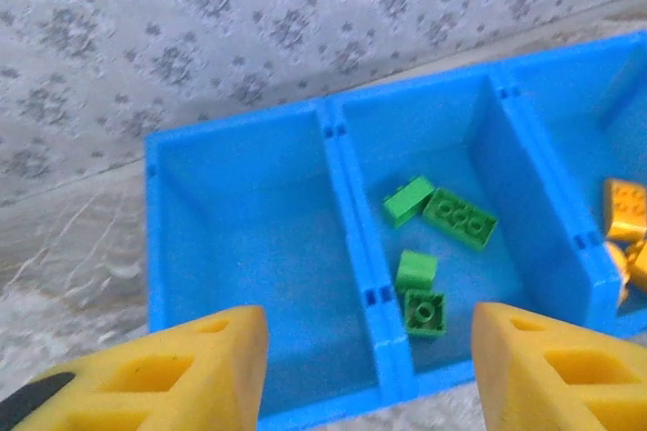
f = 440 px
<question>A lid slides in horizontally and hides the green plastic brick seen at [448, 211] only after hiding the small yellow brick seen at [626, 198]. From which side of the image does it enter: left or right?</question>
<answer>right</answer>
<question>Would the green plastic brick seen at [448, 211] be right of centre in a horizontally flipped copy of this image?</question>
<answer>no</answer>
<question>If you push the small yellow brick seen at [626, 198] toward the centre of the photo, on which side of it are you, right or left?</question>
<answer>right</answer>
